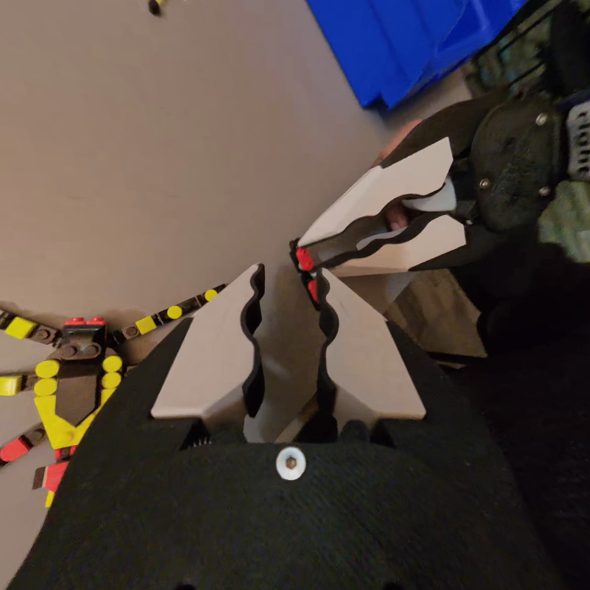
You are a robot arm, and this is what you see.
1. i need the depth for the surface at 157,241
15.7cm
2. Looking at this photo, what's the depth of the surface at 14,195?
12.7cm
3. I'm wondering how far the surface at 157,241 is from the surface at 14,195.
6.6cm
